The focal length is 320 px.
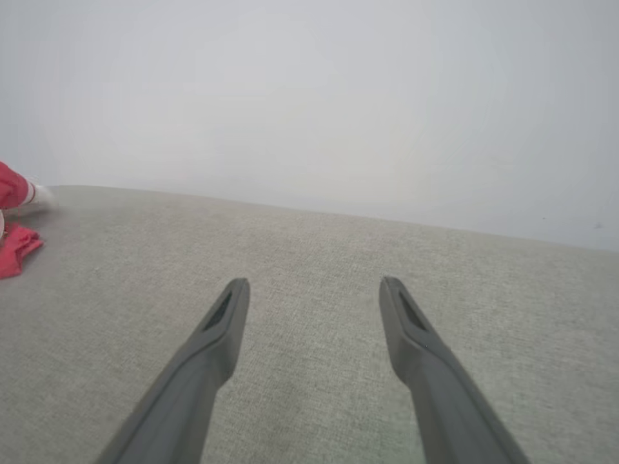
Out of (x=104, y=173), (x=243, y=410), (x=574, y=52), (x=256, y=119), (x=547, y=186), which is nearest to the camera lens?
(x=243, y=410)

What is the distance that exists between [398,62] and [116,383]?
42.5cm

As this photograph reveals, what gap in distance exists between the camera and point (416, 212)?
1.583 feet

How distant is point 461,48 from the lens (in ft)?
1.185

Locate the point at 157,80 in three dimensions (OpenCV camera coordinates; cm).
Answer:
(-24.5, -24.4, 50.0)

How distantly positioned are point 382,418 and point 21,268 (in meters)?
0.319

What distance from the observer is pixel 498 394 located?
16.4cm

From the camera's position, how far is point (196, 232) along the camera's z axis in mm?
314

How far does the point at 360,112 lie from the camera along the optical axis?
17.05 inches

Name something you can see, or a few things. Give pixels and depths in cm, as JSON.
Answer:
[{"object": "pale plain wall", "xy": [307, 97], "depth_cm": 44.3}]

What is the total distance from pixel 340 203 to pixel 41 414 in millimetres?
425

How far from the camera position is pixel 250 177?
54.2cm

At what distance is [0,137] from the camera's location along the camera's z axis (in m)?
0.667

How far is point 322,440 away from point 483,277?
0.169 metres

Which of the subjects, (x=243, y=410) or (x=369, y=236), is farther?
(x=369, y=236)

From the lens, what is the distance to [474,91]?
0.379 metres

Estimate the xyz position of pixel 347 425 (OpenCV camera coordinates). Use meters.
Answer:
(0.019, 0.096, 0.158)

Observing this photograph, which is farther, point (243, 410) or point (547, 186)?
point (547, 186)
